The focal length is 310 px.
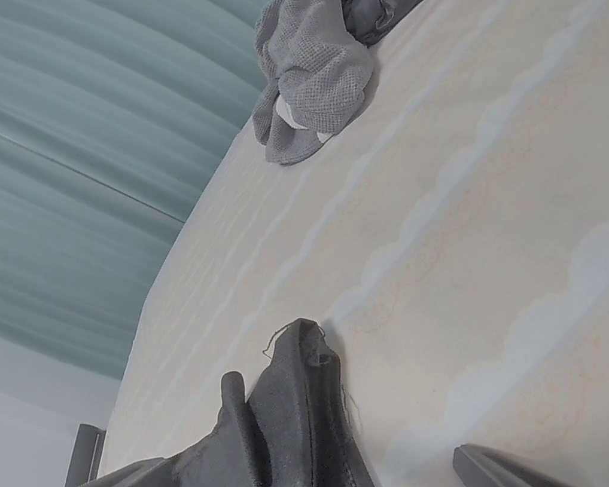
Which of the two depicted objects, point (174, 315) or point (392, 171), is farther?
point (174, 315)

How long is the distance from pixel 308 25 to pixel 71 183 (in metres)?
1.687

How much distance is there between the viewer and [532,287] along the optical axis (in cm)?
8.2

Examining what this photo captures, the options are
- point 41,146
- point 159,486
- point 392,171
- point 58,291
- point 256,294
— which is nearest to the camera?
point 159,486

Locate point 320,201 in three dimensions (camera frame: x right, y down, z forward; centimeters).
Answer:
(1.2, -3.1, 23.4)

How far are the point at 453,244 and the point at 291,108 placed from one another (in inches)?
8.76

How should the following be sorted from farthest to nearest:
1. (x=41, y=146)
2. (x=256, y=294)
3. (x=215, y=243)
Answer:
1. (x=41, y=146)
2. (x=215, y=243)
3. (x=256, y=294)

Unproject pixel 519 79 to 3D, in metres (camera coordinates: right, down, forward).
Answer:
(0.101, -0.083, 0.126)

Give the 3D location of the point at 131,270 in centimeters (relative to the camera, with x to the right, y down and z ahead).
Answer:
(-105.3, 13.5, 174.5)

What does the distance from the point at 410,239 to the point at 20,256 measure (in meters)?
2.287

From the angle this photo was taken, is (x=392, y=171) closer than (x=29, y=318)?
Yes

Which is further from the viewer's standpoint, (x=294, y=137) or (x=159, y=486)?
(x=294, y=137)

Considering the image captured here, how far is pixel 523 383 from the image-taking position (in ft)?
0.229

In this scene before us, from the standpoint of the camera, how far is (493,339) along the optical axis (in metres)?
0.084

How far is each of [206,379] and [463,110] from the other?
0.286 m

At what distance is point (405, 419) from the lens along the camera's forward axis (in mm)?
94

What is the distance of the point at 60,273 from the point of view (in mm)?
1648

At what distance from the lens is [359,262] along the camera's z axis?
0.528 ft

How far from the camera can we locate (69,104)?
1240 mm

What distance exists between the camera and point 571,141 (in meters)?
0.092

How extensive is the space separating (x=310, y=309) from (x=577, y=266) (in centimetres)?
13.4

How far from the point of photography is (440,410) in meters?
0.086
